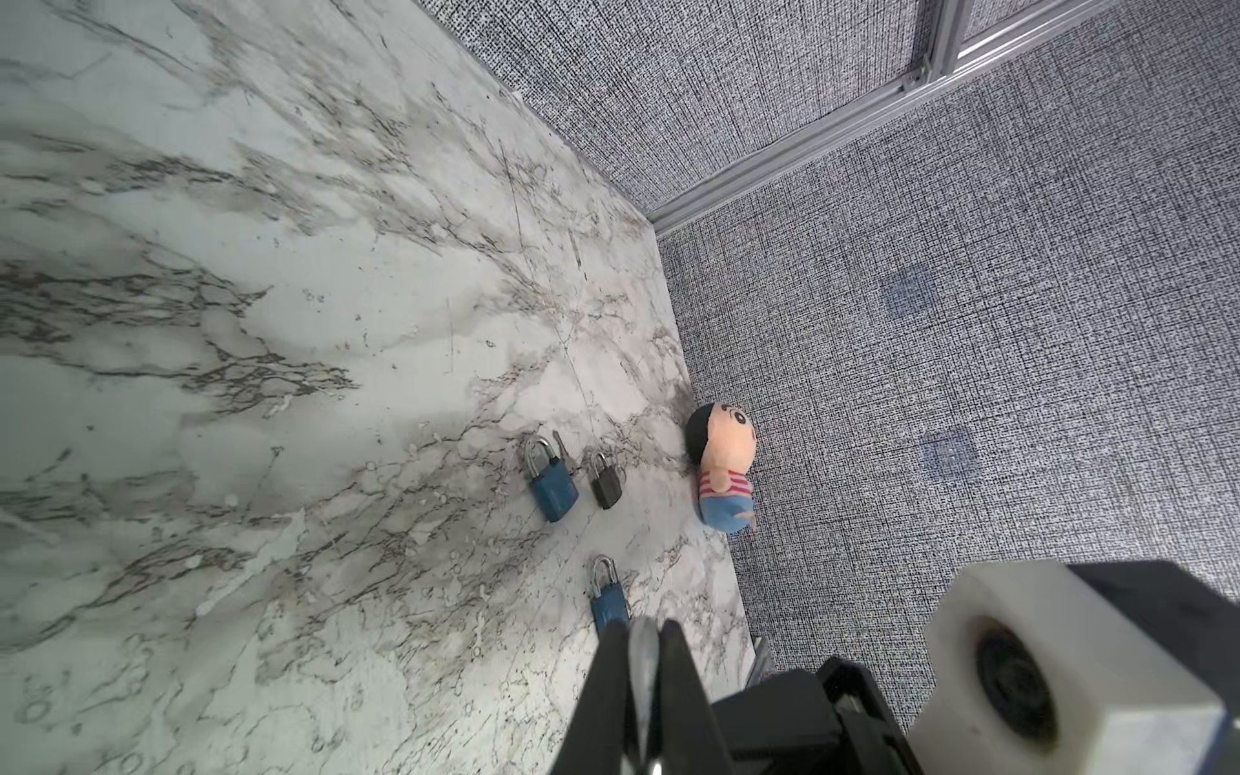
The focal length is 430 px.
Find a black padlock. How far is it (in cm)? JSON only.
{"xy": [604, 477], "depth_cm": 41.4}
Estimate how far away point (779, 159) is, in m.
0.733
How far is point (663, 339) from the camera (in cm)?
68.2
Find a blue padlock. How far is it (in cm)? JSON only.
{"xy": [553, 485], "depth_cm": 33.8}
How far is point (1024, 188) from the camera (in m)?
0.605
